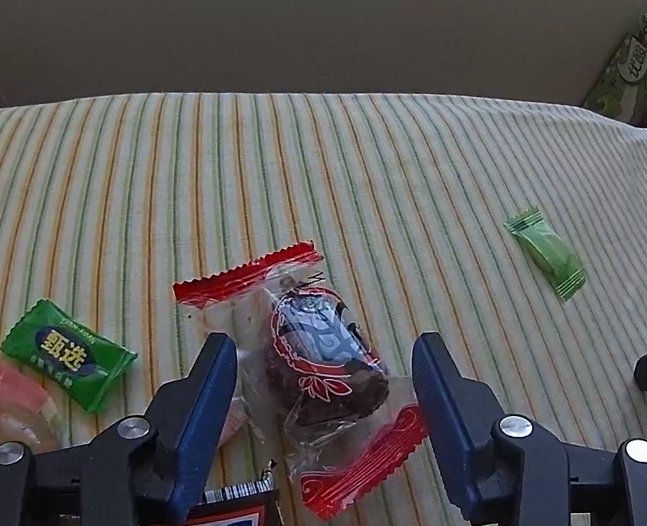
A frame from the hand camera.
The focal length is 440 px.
Looking at this photo, what's the depth of the red-edged date packet @ (316, 363), in cm? Number only.

10.9

Depth of the surface at (225, 237) from the viewer, in cm? Number only.

16.5

how far is the red-edged date packet @ (316, 363) from the surface at (292, 15) in real life
In cm, please. Number only.

50.3

Give me the range from the camera to the surface at (450, 61). In cm, please. Number only.

60.3

